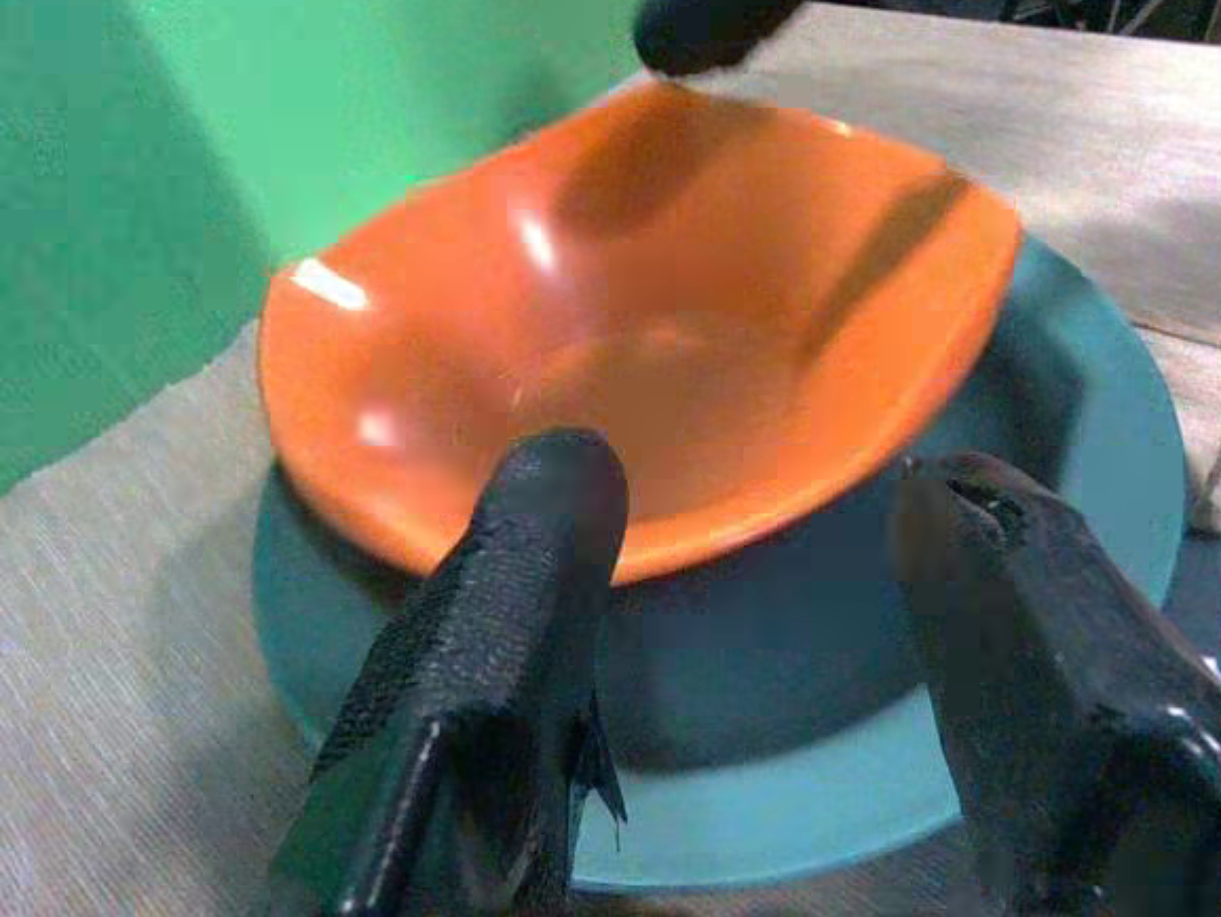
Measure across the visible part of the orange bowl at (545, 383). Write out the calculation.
Actual size ≈ 18.8 cm
Edges: (306, 497), (970, 182)
Apparent size = √((970 - 306)² + (497 - 182)²) = 735 px
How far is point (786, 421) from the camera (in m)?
0.252
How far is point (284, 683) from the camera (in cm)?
20.1
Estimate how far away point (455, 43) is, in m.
0.376
